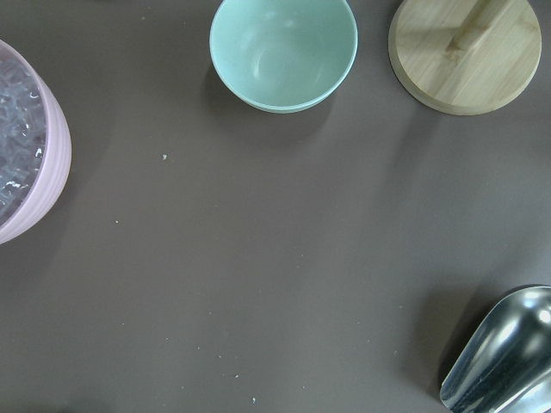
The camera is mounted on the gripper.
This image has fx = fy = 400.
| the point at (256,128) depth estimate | 16.2 inches. |
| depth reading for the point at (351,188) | 15.6 inches. |
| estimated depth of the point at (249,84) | 15.5 inches. |
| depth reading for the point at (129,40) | 16.9 inches. |
